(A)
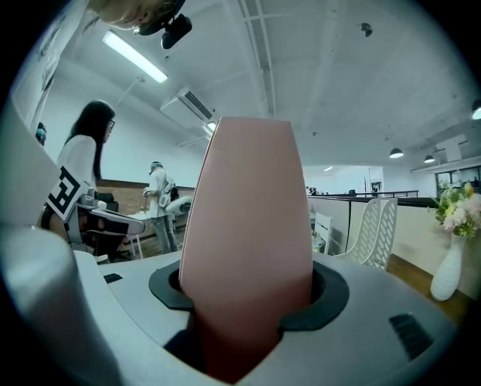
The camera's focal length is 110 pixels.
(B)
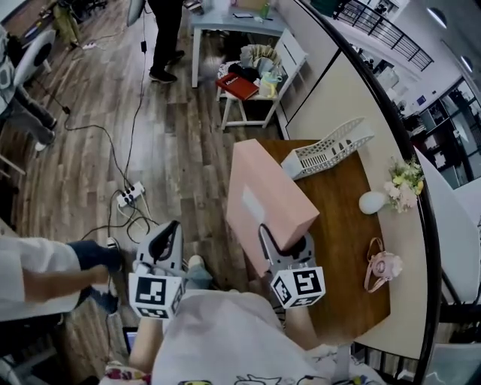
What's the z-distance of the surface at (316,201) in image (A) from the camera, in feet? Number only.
5.4
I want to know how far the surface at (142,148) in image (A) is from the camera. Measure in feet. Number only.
7.0
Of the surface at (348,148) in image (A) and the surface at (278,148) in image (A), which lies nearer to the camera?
surface at (278,148) in image (A)
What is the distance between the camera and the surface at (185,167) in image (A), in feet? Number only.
11.7
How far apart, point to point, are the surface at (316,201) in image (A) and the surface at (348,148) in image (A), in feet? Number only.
10.6
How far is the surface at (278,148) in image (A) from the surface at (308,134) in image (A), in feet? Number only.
14.6
